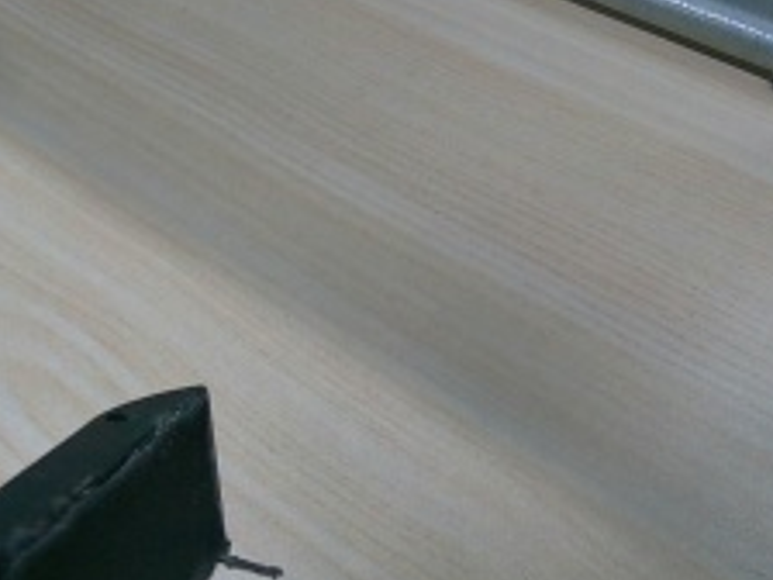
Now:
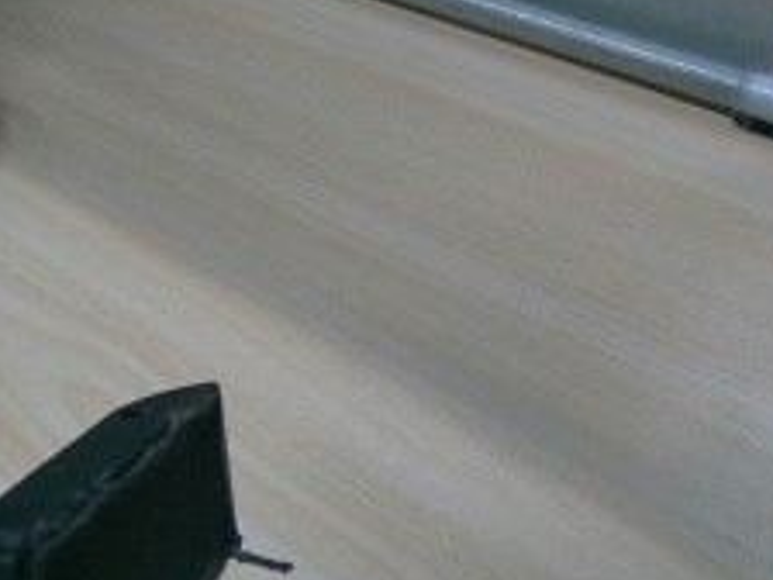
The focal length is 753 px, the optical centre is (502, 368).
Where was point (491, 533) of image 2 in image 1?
[491, 556]
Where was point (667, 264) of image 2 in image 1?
[694, 249]
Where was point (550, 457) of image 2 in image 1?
[559, 470]
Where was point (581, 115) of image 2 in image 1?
[600, 70]
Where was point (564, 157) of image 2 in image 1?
[579, 118]
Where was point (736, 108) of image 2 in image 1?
out of view
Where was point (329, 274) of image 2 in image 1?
[311, 246]
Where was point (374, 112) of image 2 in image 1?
[364, 55]
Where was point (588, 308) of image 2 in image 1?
[604, 298]
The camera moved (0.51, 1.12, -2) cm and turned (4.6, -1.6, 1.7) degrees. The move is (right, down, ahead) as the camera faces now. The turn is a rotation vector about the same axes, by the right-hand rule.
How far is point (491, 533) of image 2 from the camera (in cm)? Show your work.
Same point in image 1: (491, 556)
Lens distortion: small
Without the rotation = (491, 556) rotated by (-4.6, 1.6, -1.7) degrees = (519, 622)
Shift in y = 622 - 533 = 89 px
Pixels from centre = 622 - 368 = 254 px
Depth = (focal length · move down - pixels from centre · move ahead) / shift = (753 · 1.12 - 254 · (-2)) / 89 = (843.36 - (-508)) / 89 = 1351.36 / 89 = 15.2 cm
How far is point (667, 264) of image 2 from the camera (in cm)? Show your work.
Same point in image 1: (694, 249)
Lens distortion: small
Without the rotation = (694, 249) rotated by (-4.6, 1.6, -1.7) degrees = (712, 304)
Shift in x = 712 - 667 = 45 px
Pixels from centre = 712 - 502 = 210 px
Depth = (focal length · move right - pixels from centre · move ahead) / shift = (753 · 0.51 - 210 · (-2)) / 45 = (384.03 - (-420)) / 45 = 804.03 / 45 = 17.9 cm
